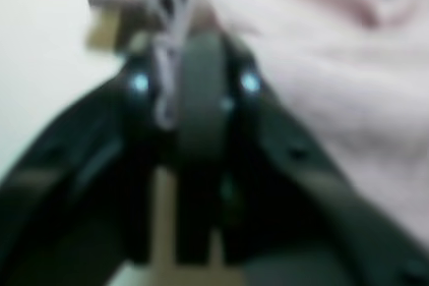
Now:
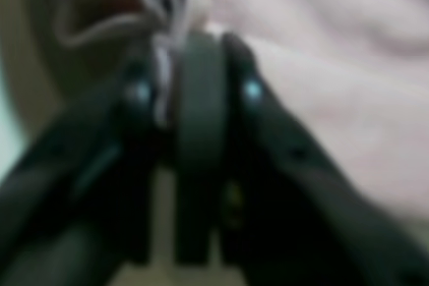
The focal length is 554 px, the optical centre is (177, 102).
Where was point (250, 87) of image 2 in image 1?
on the gripper
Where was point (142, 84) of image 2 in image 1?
on the gripper
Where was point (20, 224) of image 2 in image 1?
on the gripper
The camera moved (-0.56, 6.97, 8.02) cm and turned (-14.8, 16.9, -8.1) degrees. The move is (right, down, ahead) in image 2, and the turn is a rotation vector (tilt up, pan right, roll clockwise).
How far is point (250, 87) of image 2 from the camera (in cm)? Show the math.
In image 1: it moves with the camera, so can't triangulate
Depth: about 10.1 cm
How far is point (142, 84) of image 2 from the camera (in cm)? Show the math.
In image 1: it moves with the camera, so can't triangulate
Depth: about 10.3 cm
